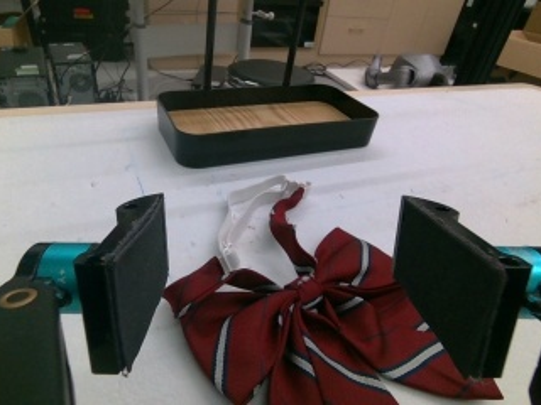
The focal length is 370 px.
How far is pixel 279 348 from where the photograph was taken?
0.165 metres

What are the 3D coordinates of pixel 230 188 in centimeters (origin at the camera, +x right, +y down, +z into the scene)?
(-3.1, -1.1, 28.1)

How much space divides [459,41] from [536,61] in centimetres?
198.2

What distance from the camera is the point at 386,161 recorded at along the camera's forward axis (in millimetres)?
350

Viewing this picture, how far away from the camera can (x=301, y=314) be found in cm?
18.0

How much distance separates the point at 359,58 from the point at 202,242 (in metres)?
3.307

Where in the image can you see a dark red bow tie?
[325, 329]

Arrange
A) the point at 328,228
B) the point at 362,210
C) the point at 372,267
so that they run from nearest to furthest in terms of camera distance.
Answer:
1. the point at 372,267
2. the point at 328,228
3. the point at 362,210

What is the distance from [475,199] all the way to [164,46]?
1.663m

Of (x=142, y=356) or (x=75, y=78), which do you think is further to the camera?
(x=75, y=78)

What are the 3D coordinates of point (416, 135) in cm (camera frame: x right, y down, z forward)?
(15.8, -7.3, 41.0)

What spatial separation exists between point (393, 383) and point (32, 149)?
0.994 ft

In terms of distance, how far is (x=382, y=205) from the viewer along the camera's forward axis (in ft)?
0.949

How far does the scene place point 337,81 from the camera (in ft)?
8.914

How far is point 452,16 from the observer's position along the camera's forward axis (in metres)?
3.420

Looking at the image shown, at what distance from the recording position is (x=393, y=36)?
321.6 centimetres

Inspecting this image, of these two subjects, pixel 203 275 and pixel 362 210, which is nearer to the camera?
pixel 203 275

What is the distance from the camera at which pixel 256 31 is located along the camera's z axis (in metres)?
2.575
